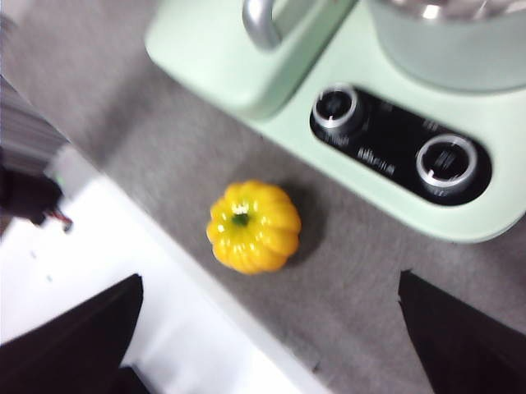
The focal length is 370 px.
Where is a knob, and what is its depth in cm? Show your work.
Pixel: (446, 159)
Endpoints: (440, 136), (455, 193)
Span in the image = √((455 − 440)² + (193 − 136)²) = 59 px
Real span ≈ 3.6 cm
Distance = focal length × real span / span in the image = 370 × 3.6 / 59 = 22.6 cm
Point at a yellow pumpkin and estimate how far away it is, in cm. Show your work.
Pixel: (255, 226)
Endpoints: (245, 272), (263, 183)
Span in the image = √((263 − 245)² + (272 − 183)²) = 91 px
Real span ≈ 7.6 cm
Distance = focal length × real span / span in the image = 370 × 7.6 / 91 = 30.9 cm
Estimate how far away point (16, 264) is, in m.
0.51
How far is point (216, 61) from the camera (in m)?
0.31
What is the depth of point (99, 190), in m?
0.47
